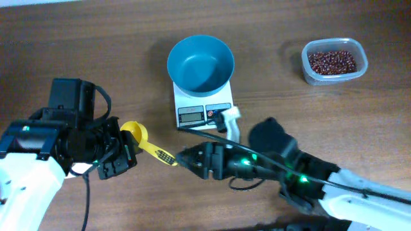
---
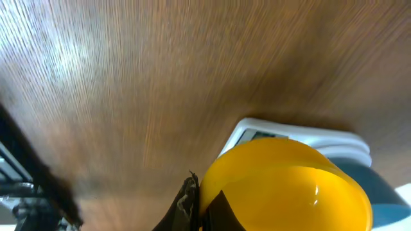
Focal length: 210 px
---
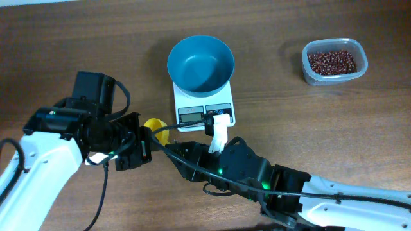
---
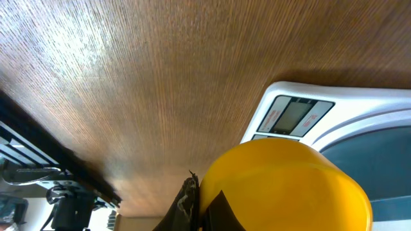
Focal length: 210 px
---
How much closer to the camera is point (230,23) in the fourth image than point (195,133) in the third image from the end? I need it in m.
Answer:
0.124 meters.
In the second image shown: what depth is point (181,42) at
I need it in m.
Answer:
0.171 meters.
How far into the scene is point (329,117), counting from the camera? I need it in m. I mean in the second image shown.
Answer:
0.261 meters.
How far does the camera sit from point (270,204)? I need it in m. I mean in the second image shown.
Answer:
0.105 meters.
